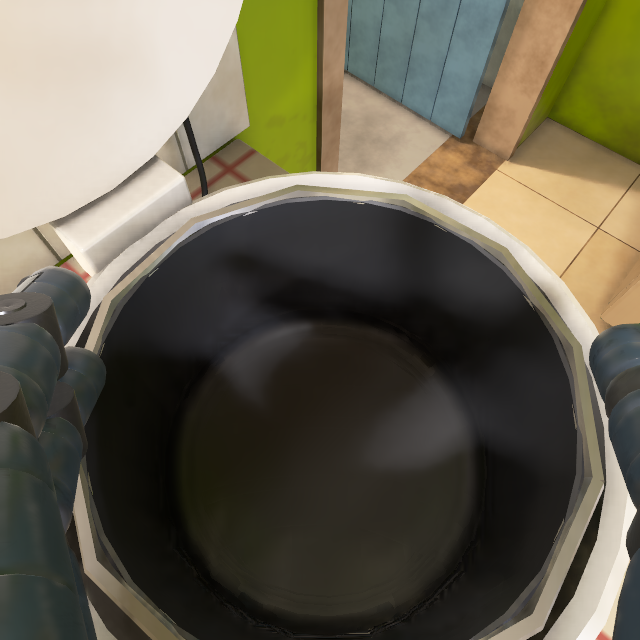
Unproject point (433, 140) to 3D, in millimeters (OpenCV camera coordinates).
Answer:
(391, -619, 1651)

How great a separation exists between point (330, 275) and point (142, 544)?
178 mm

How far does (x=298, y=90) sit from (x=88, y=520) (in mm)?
509

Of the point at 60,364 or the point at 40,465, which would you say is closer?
the point at 40,465

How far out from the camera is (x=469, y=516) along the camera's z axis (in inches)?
11.08

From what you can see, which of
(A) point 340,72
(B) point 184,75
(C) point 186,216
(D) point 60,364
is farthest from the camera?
(A) point 340,72

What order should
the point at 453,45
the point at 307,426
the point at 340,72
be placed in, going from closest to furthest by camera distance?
the point at 307,426
the point at 340,72
the point at 453,45

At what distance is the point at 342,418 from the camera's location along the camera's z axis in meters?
0.315

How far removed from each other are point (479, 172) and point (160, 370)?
1.545 m

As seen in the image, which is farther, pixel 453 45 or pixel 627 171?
pixel 627 171

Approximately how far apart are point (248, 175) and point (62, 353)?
16.27 inches

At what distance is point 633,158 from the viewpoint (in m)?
1.610

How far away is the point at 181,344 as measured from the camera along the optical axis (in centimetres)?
27.8

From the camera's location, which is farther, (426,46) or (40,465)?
(426,46)

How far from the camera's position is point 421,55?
1530mm

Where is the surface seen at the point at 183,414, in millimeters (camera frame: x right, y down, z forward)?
(-88, 61, 308)

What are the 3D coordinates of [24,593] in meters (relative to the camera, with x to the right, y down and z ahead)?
(-0.028, 0.025, 0.045)

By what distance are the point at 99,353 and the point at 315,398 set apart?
6.07 inches

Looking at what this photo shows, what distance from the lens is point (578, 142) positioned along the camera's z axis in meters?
1.656

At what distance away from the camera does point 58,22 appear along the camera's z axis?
0.166m

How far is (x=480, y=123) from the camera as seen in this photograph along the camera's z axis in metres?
1.581

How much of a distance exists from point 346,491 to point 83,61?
0.255 meters

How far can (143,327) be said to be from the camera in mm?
235
